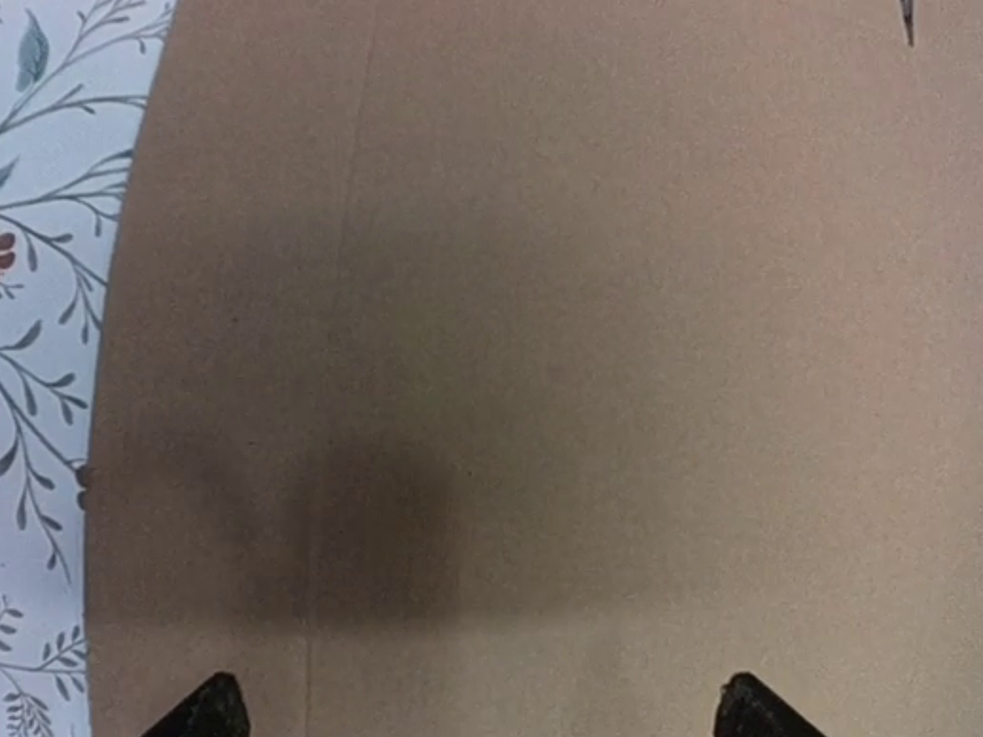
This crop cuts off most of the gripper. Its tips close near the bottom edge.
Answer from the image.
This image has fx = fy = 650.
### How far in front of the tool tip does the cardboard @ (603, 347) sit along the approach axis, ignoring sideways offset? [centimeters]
8.6 cm

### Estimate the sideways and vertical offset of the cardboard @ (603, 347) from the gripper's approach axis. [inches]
Right 1.2 in / up 1.1 in

